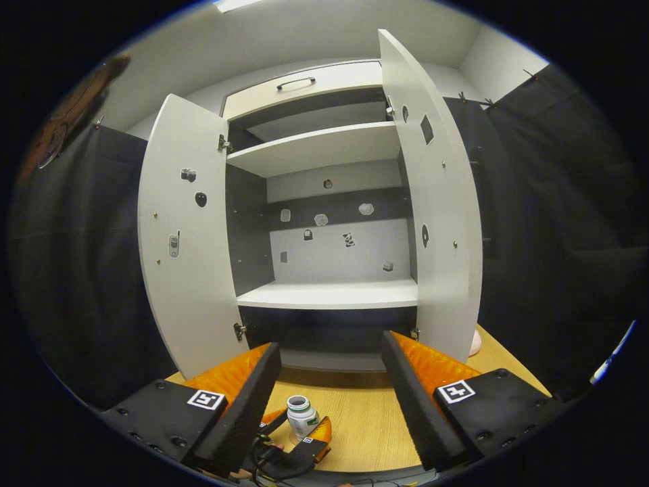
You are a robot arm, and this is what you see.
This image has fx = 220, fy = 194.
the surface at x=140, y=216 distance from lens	27.9 centimetres
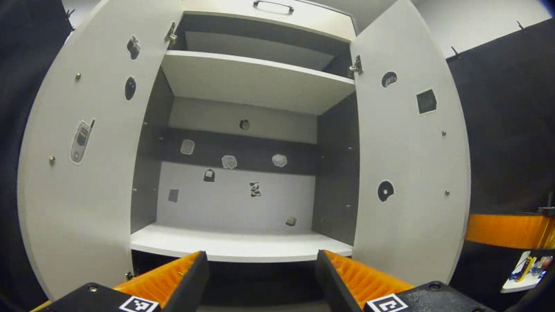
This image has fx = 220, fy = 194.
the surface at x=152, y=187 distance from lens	52.1 centimetres
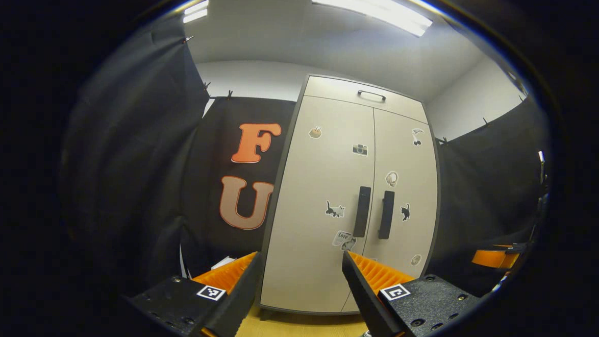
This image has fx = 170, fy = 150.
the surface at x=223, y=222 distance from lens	77.5 centimetres
